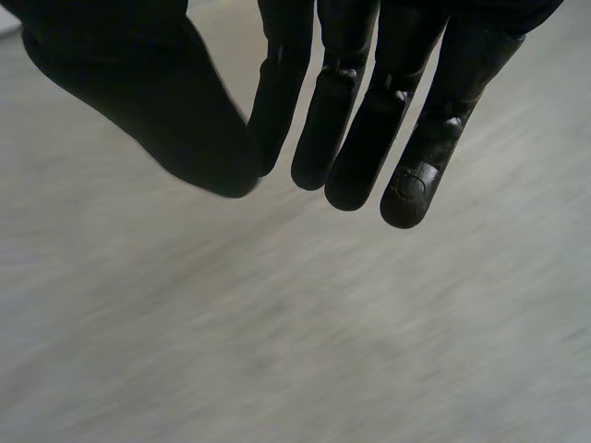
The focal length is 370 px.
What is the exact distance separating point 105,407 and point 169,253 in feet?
0.76

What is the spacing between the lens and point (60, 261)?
564mm

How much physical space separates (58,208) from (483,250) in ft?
2.38

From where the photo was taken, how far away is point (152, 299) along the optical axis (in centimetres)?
55.9

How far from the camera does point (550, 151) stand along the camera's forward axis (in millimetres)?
725

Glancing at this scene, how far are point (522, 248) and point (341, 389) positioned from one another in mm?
409

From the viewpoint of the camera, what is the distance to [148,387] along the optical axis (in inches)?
20.35

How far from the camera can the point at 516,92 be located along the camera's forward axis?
766 mm

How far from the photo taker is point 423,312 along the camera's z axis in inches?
23.34

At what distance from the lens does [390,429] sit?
0.53m

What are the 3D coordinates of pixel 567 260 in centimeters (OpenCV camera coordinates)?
(49.7, 7.6, 65.0)

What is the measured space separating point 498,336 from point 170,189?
598mm

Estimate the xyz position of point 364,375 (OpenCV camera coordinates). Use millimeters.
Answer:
(110, 238, 551)

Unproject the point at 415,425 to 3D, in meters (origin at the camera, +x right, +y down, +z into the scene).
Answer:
(0.182, 0.307, 0.535)

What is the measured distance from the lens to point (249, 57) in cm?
73.5

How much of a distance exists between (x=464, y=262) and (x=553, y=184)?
26.5 cm

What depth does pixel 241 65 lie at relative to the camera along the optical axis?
726 millimetres

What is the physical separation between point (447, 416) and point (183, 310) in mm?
431
